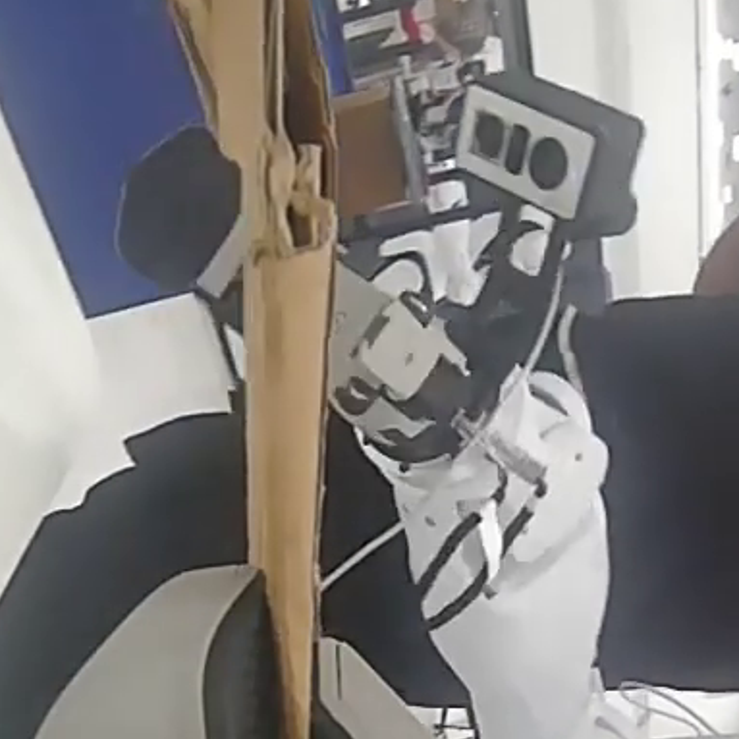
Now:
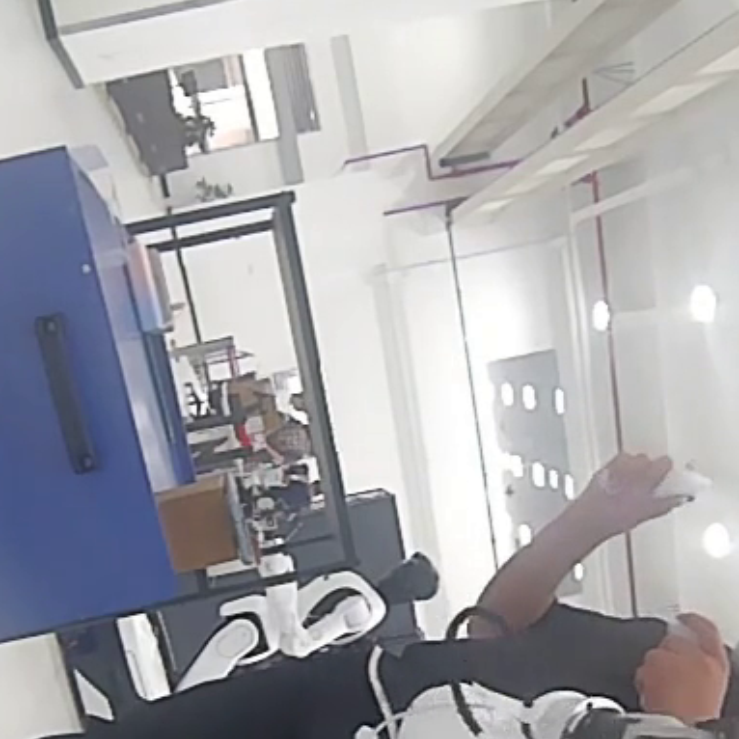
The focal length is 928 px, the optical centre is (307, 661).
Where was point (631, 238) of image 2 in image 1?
out of view
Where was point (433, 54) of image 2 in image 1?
out of view
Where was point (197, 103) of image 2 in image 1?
out of view
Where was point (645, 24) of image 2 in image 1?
out of view
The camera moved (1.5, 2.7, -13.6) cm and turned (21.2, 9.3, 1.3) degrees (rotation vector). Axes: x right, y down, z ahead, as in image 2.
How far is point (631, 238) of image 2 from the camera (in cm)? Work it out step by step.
Match in image 1: out of view, so can't triangulate
Depth by eye ~ 744.9 cm
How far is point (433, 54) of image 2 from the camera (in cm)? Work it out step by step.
Match in image 1: out of view, so can't triangulate
Depth by eye ~ 712.4 cm
